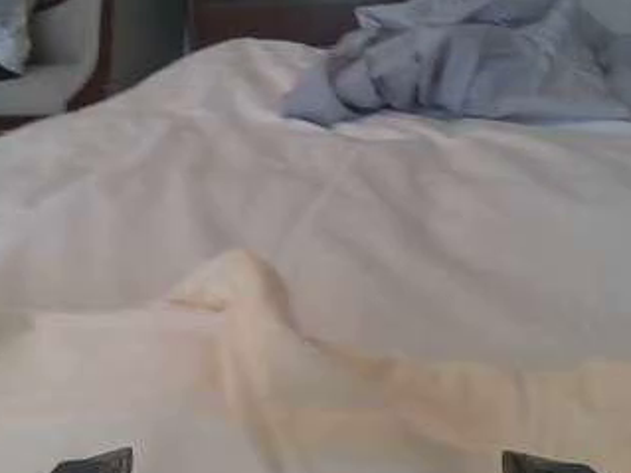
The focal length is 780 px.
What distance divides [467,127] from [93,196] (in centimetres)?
40.9

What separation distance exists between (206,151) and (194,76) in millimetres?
485

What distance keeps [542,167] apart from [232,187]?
0.251 m

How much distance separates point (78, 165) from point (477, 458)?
0.531 metres

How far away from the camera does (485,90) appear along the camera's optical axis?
0.874 metres

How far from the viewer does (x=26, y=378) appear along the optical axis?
0.287 m

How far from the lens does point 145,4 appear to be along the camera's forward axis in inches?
116.36

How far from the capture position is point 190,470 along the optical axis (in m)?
0.244

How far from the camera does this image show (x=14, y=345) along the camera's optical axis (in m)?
0.308

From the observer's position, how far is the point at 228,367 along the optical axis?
0.853 feet

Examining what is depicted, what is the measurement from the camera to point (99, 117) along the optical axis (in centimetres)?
92.9

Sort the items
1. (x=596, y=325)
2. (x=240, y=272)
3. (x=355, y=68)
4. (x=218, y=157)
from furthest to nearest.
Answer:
(x=355, y=68), (x=218, y=157), (x=596, y=325), (x=240, y=272)

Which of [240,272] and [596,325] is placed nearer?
[240,272]

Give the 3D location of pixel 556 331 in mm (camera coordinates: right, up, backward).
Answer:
(122, -48, -395)

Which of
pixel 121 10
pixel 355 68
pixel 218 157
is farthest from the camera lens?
pixel 121 10

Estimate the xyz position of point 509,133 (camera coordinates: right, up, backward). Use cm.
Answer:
(18.4, 9.7, -75.4)

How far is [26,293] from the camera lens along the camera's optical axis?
0.445m

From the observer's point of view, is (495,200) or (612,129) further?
(612,129)

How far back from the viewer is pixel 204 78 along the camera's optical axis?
1.156 m

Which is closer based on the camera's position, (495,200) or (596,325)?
(596,325)

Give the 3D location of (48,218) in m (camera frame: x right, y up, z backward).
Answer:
(-0.193, 0.013, -0.556)

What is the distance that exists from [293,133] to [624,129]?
329 mm

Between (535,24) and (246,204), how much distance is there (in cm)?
58.8
